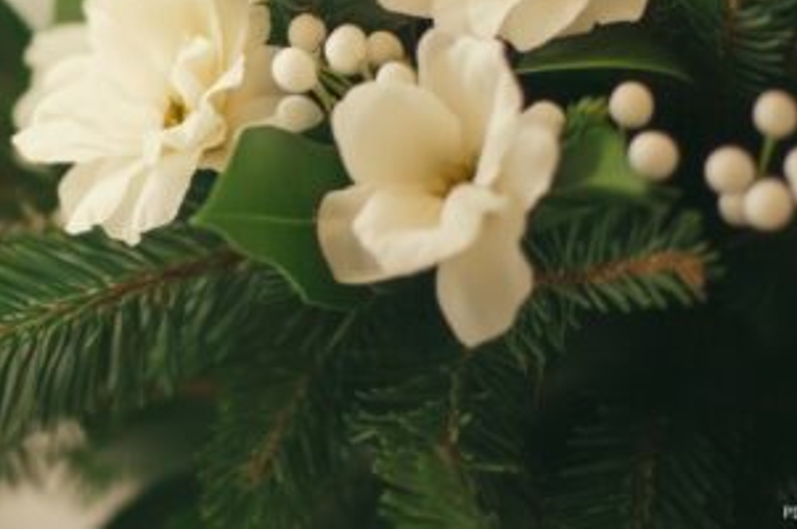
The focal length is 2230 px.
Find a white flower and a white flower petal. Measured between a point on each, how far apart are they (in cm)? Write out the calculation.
White flower: at (152, 88), depth ≈ 54.3 cm
White flower petal: at (485, 284), depth ≈ 49.8 cm
Offset in the image plane ≈ 8.5 cm
Depth offset = 54.3 - 49.8 = 4.5 cm
Distance = sqrt(offset in the image plane^2 + depth offset^2) = sqrt(8.5^2 + 4.5^2) = 9.6 cm
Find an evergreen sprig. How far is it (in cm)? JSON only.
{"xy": [22, 339], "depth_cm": 54.5}
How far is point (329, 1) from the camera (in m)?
0.541
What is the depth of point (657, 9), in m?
0.526
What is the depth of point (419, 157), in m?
0.514
